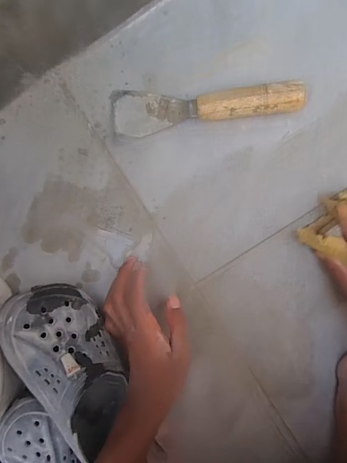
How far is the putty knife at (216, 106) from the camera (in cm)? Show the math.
Edges: (111, 112), (305, 102)
Actual size across the view ≈ 22.8 cm
Size in the image = sqrt((305 - 111)^2 + (112 - 102)^2) = 194 px
Focal length ≈ 340 px
Distance = focal length * actual size / size in the image = 340 * 22.8 / 194 = 40.0 cm
